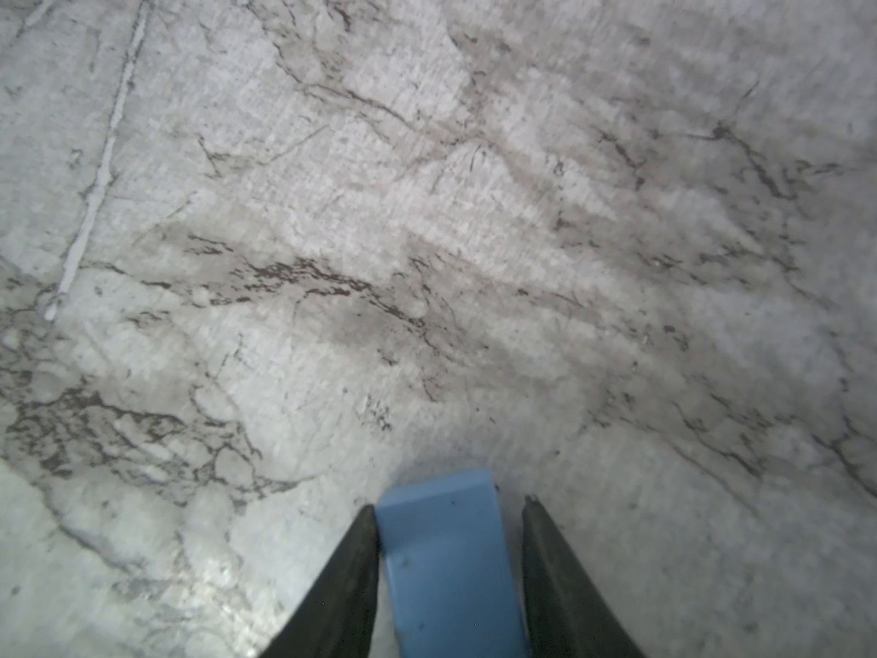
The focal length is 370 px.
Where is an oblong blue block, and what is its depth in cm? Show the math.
Pixel: (451, 588)
Opposite edges: (388, 584), (508, 562)
Size in the image = √((508 - 388)² + (584 - 562)²) = 122 px
True size ≈ 2.7 cm
Depth = focal length · true size / size in the image = 370 · 2.7 / 122 = 8.2 cm
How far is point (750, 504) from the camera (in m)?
0.10
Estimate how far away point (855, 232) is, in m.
0.11
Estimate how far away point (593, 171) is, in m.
0.11
